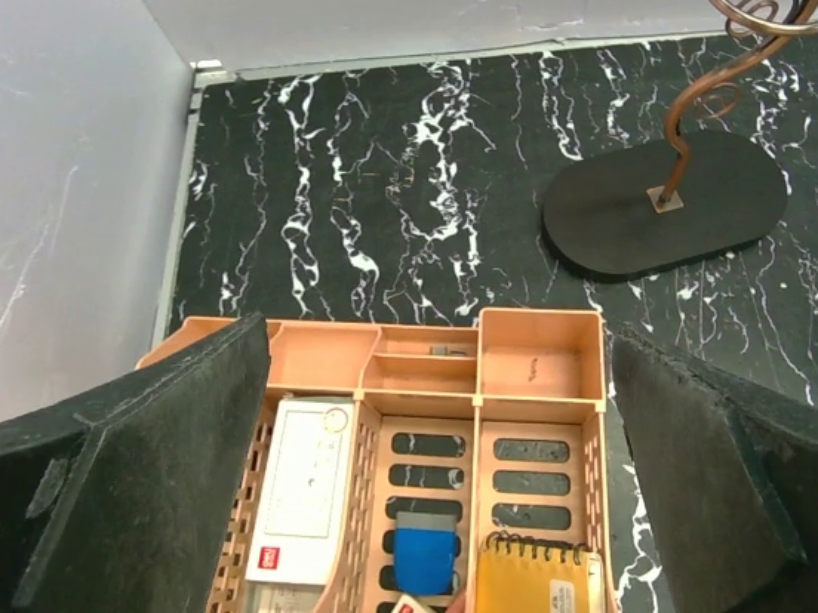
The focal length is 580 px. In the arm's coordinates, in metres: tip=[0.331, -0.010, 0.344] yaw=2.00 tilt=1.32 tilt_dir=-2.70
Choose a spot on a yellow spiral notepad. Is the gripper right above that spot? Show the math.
Yellow spiral notepad: at (537, 576)
Going straight down, the gripper lands at: (463, 473)
Offset right in the image ≈ 0.046 m
Offset up in the image ≈ -0.066 m
Image right, in the arm's axes = (cos(yaw), sin(yaw)) = (cos(2.00), sin(2.00)) = (-0.416, 0.909)
Image up, in the arm's axes = (-sin(yaw), cos(yaw)) = (-0.909, -0.416)
Move = offset right × image right + offset up × image up = 0.046 × (-0.416, 0.909) + (-0.066) × (-0.909, -0.416) = (0.041, 0.069) m
New position = tip + move = (0.331, -0.010) + (0.041, 0.069) = (0.372, 0.059) m
Distance to move = √(0.041² + 0.069²) = 0.080 m
Lined up (within 0.02 m)? 0.080 ≥ 0.02, so no
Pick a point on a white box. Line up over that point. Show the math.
White box: at (300, 487)
Going straight down, the gripper lands at: (463, 473)
Offset right in the image ≈ -0.101 m
Offset up in the image ≈ -0.017 m
Image right, in the arm's axes = (cos(yaw), sin(yaw)) = (cos(2.00), sin(2.00)) = (-0.416, 0.909)
Image up, in the arm's axes = (-sin(yaw), cos(yaw)) = (-0.909, -0.416)
Move = offset right × image right + offset up × image up = -0.101 × (-0.416, 0.909) + (-0.017) × (-0.909, -0.416) = (0.057, -0.085) m
New position = tip + move = (0.331, -0.010) + (0.057, -0.085) = (0.388, -0.095) m
Distance to move = √(0.057² + (-0.085)²) = 0.102 m
Lined up already (within 0.02 m)? 0.102 ≥ 0.02, so no
